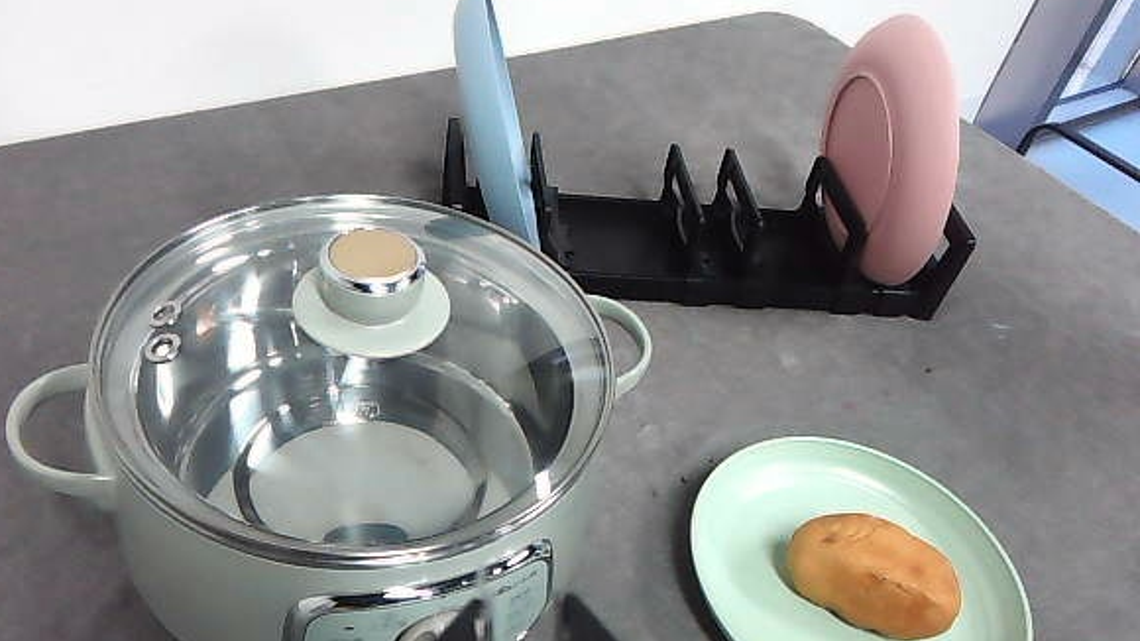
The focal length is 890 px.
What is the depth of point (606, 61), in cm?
100.2
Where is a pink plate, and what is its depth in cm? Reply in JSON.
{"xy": [889, 134], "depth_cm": 63.3}
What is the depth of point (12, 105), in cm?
71.8
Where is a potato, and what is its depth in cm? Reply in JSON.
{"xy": [857, 565], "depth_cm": 49.8}
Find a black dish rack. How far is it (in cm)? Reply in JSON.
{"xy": [679, 250], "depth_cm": 73.4}
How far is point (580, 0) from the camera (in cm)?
99.3
